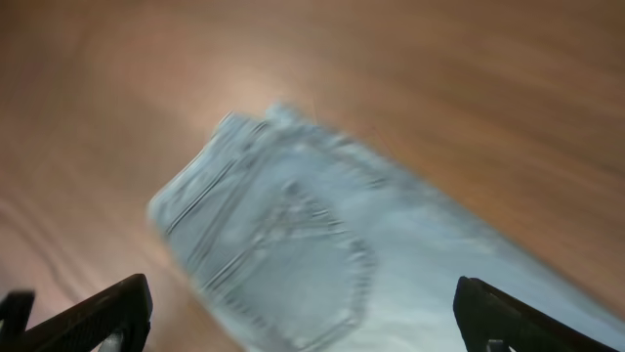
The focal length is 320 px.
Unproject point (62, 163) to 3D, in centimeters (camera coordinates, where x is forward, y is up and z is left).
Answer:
(40.0, 1.4, 31.5)

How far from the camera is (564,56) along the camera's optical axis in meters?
0.308

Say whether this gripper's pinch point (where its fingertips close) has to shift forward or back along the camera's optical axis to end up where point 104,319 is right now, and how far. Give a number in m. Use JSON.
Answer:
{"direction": "back", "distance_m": 0.022}

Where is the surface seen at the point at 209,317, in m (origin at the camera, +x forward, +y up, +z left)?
(0.316, -0.143, 0.100)

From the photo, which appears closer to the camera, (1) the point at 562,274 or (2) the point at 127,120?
(1) the point at 562,274

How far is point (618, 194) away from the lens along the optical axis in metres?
0.271

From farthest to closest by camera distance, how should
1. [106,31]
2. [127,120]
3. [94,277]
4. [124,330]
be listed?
[106,31]
[127,120]
[94,277]
[124,330]

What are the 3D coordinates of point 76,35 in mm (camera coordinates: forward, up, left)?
(449, 199, 334)

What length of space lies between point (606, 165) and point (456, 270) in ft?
0.531

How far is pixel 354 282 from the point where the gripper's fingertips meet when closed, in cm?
21.7

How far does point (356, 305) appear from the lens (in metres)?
0.292

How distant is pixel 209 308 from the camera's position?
12.54 inches

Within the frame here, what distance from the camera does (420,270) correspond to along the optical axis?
0.946 feet

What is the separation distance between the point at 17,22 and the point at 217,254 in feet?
1.630

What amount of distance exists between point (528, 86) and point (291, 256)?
0.287 m

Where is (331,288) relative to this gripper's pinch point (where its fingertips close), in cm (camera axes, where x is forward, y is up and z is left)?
(20.5, -7.3, -2.1)

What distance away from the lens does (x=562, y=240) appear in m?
0.271

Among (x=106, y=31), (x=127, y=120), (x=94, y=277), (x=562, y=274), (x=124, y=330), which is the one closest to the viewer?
(x=124, y=330)

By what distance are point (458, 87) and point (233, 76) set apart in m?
0.251

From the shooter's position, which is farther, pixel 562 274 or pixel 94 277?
pixel 94 277

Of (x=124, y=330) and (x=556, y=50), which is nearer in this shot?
(x=124, y=330)

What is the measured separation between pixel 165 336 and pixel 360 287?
20.6 cm

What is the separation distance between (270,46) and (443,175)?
0.246 meters

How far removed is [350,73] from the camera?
350 millimetres

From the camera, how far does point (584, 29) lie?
1.016 ft

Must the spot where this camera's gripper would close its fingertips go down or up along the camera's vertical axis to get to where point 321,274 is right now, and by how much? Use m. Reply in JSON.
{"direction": "down", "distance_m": 0.061}

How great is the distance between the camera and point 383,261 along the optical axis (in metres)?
0.296
